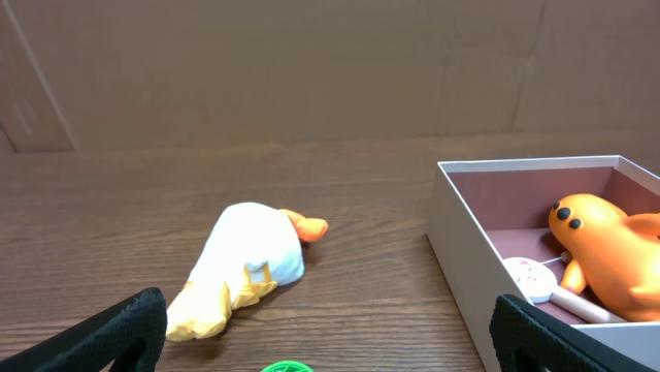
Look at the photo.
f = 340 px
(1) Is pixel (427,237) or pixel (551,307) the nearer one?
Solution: pixel (551,307)
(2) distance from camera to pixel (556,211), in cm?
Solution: around 33.4 centimetres
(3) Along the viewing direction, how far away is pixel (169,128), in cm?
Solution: around 58.6 centimetres
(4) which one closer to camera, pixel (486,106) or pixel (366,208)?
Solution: pixel (366,208)
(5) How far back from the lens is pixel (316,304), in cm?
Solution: around 30.3 centimetres
